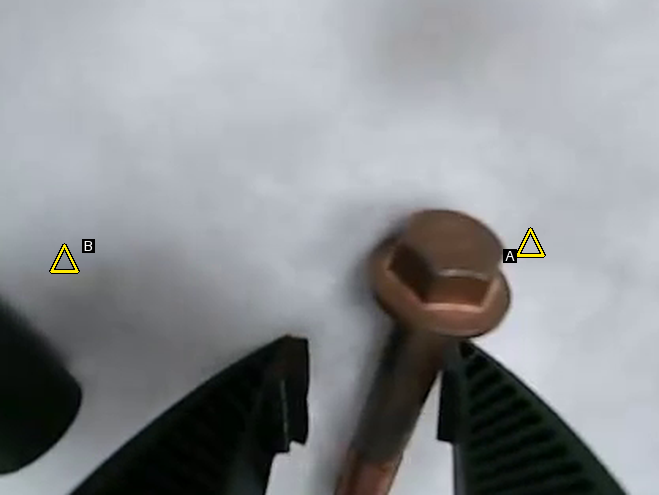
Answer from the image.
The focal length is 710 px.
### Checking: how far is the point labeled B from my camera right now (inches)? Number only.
4.5

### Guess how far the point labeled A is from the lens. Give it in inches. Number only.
4.7

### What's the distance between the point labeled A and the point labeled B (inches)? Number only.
3.0

